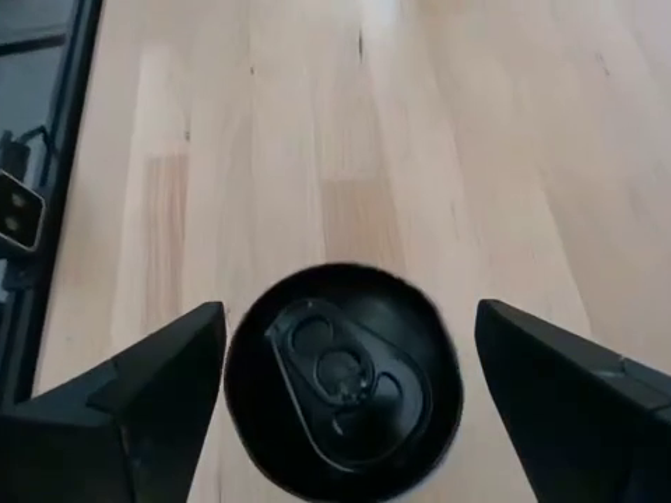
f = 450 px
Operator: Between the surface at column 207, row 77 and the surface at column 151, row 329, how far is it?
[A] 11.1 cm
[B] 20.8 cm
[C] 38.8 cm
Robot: [B] 20.8 cm
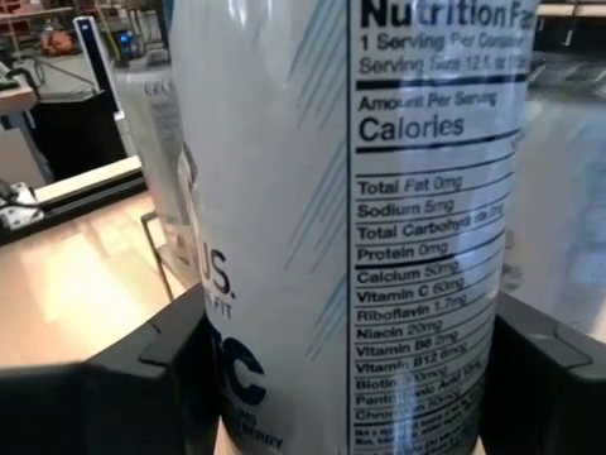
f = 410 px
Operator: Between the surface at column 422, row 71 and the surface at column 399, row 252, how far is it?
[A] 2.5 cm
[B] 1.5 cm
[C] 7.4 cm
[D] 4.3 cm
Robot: [A] 2.5 cm
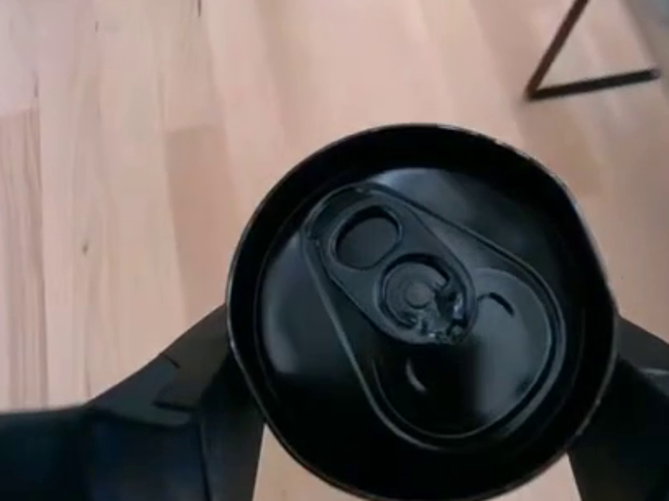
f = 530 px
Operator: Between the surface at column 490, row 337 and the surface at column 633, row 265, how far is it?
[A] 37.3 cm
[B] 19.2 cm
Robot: [A] 37.3 cm
